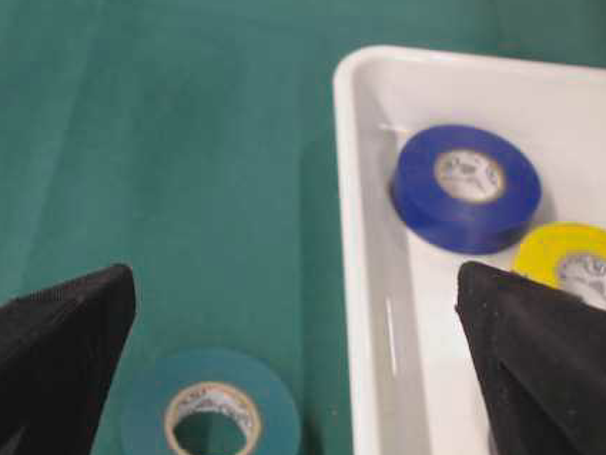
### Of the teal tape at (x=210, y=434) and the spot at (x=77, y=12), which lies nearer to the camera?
The nearer one is the teal tape at (x=210, y=434).

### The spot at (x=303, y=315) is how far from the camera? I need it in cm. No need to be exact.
Around 42 centimeters.

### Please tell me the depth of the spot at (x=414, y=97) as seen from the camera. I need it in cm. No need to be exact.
Looks like 49 centimeters.

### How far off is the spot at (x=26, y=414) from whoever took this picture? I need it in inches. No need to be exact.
Maybe 4 inches.

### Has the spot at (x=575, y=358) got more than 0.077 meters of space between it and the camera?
Yes.

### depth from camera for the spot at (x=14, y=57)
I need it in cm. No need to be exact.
Depth: 50 centimeters.

